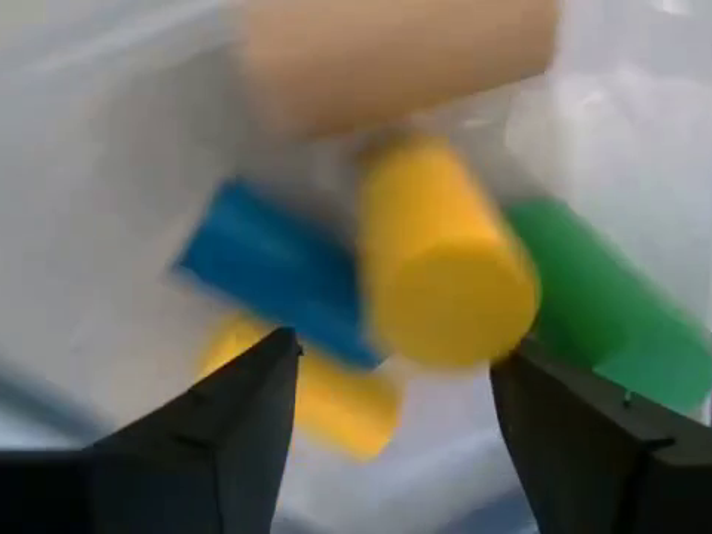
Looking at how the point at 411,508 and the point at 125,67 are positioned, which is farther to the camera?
the point at 411,508

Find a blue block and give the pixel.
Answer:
(275,275)

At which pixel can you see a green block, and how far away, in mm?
(605, 303), 106 mm

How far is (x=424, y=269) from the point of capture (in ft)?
0.271

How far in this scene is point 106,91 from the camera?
0.410 ft

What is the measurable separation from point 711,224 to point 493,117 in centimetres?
8.4

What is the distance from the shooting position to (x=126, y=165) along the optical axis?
0.447 feet

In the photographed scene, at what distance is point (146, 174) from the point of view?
138 millimetres

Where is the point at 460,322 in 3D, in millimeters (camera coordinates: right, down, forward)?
(19, 10, 88)

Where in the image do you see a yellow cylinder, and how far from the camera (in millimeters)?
[451, 275], 83 millimeters

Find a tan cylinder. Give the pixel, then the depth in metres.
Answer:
(390, 54), 0.093 metres

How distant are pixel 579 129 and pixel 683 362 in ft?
0.226

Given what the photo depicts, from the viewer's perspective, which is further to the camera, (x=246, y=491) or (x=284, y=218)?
(x=284, y=218)

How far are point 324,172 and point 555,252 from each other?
67mm

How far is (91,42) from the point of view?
11.9 cm

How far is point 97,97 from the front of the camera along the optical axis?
0.126m

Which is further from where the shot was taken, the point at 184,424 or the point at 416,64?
the point at 416,64

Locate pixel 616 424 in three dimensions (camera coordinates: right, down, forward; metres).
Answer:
(0.036, 0.022, 0.067)

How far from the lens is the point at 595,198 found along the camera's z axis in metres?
0.147

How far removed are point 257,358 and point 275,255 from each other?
4.5 cm

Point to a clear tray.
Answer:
(651, 134)

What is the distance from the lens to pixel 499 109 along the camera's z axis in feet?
0.431
